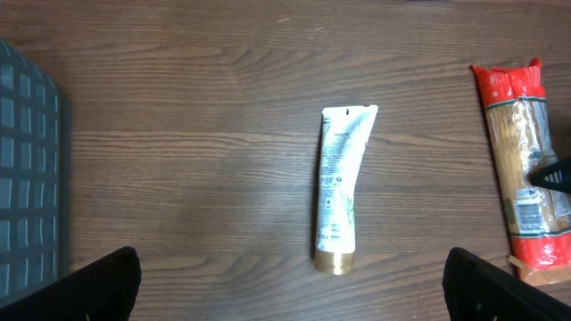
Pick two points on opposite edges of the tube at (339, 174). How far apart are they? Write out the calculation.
Actual size ≈ 21.2 cm
Edges: (324, 272), (350, 106)
Size in the image = √((350 − 324)² + (272 − 106)²) = 168 px
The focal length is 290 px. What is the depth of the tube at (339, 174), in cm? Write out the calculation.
Distance = focal length × actual size / size in the image = 290 × 21.2 / 168 = 36.6 cm
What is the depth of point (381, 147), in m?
0.407
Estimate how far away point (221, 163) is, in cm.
38.8
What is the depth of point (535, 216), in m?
0.380
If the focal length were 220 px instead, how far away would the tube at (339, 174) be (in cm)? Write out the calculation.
Distance = focal length × actual size / size in the image = 220 × 21.2 / 168 = 27.8 cm
